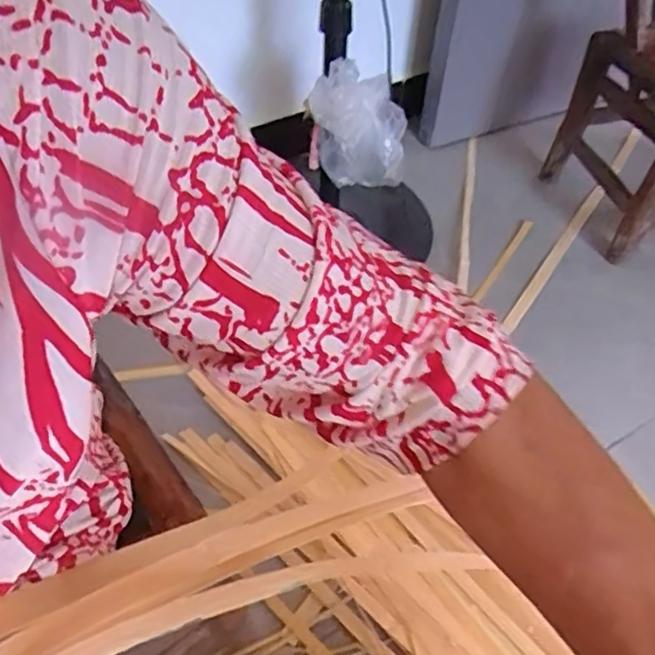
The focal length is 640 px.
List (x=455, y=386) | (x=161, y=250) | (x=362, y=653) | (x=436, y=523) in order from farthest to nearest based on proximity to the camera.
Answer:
1. (x=436, y=523)
2. (x=362, y=653)
3. (x=455, y=386)
4. (x=161, y=250)

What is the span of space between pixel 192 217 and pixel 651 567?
0.210 m

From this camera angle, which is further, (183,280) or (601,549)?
(601,549)

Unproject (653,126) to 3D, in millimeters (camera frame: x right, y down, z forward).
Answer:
(571, -353, 1129)

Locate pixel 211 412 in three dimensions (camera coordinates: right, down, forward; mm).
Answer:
(-165, 121, 920)

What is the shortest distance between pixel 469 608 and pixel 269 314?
65.0 centimetres

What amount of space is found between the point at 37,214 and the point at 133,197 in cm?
2.9

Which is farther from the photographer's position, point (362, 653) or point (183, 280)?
point (362, 653)

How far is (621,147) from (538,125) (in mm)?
384

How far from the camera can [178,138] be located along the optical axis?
0.672 ft

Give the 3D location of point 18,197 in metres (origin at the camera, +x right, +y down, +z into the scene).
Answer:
(-0.088, -0.037, 0.185)

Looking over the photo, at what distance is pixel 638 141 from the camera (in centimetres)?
119.0

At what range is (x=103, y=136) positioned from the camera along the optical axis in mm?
191

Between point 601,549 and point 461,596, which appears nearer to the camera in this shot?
point 601,549

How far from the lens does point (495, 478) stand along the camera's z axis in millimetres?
259

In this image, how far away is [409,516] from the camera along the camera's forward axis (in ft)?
2.682

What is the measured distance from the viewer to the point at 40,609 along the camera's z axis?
0.295 metres

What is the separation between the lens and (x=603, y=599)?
23.2 cm

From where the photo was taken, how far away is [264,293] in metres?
0.231

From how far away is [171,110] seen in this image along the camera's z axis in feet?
0.663

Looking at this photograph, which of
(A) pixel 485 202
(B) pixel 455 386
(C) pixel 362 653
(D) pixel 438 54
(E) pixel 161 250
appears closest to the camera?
(E) pixel 161 250

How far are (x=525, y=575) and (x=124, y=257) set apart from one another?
20.0 cm

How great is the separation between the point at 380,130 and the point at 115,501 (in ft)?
2.504
